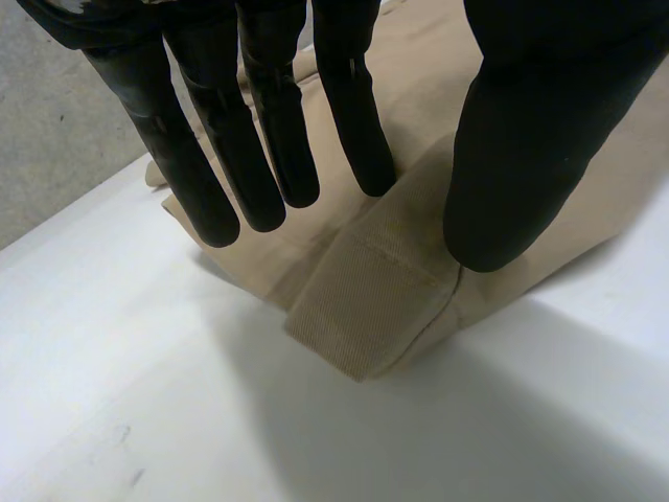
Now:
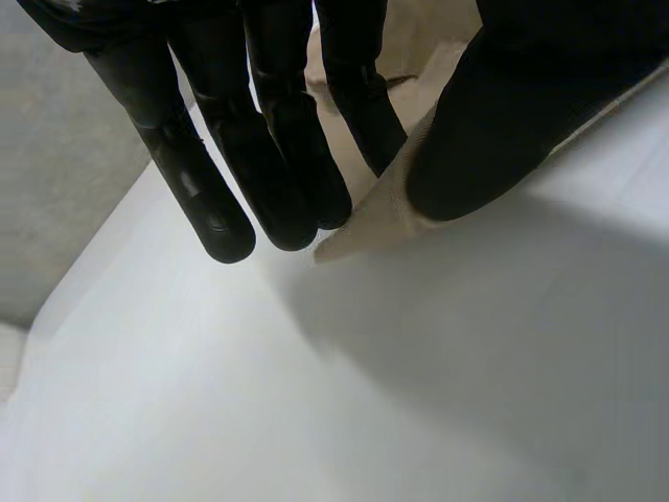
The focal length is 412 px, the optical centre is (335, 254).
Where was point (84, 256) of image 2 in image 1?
out of view
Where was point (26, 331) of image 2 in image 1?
out of view
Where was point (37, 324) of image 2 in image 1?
out of view
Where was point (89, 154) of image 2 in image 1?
[9, 187]
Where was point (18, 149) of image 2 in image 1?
out of view
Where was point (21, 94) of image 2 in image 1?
out of view
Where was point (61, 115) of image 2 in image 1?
out of view
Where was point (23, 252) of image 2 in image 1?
out of view
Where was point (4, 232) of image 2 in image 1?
out of view
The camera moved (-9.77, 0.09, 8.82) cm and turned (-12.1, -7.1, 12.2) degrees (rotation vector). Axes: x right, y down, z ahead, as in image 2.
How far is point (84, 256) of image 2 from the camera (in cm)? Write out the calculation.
Match in image 1: out of view, so can't triangulate
Depth by eye ≈ 52.7 cm
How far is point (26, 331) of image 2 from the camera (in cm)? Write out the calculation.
Match in image 1: out of view, so can't triangulate
Depth by eye ≈ 53.0 cm
